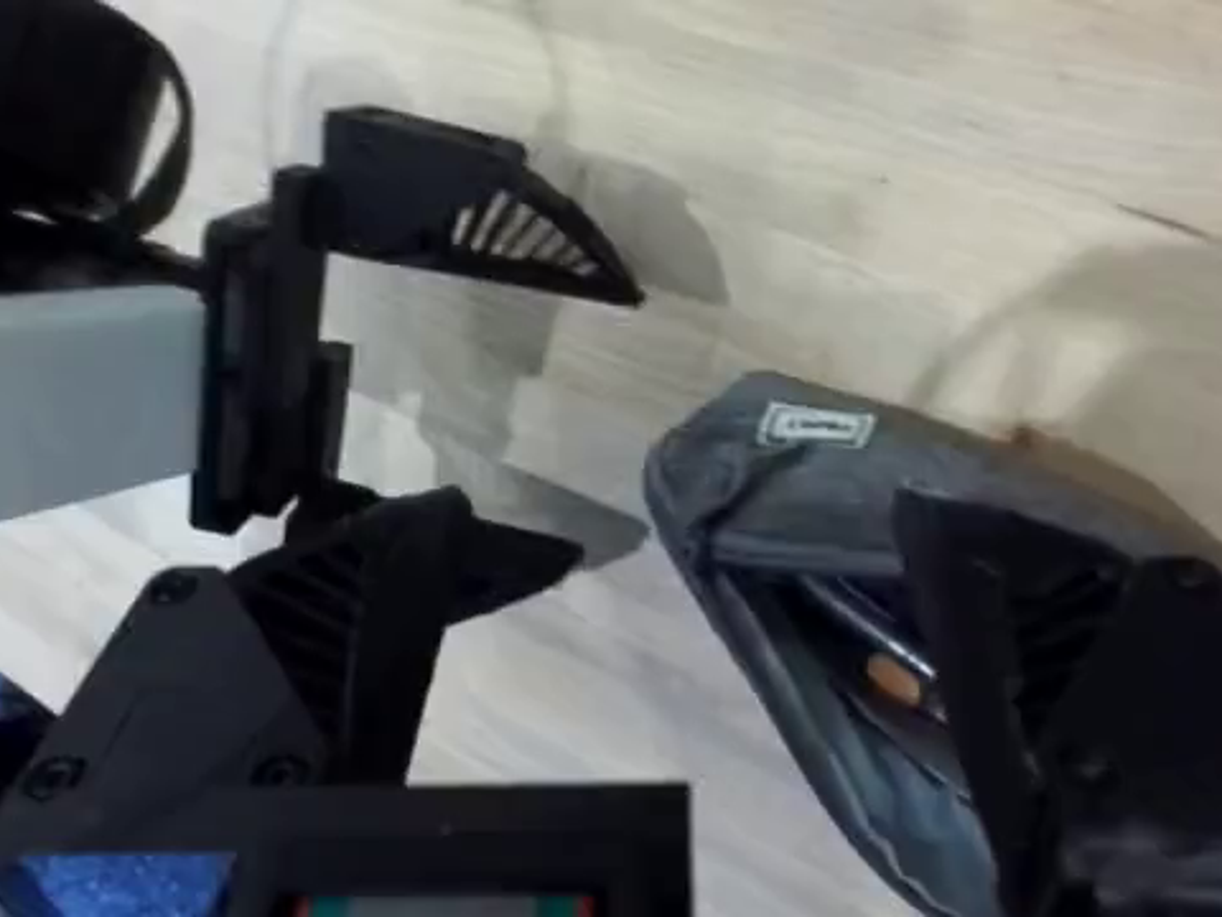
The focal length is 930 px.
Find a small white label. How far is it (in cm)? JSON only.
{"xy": [793, 424], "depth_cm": 31.6}
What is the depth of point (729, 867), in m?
0.394
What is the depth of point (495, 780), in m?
0.437
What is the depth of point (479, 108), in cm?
40.4
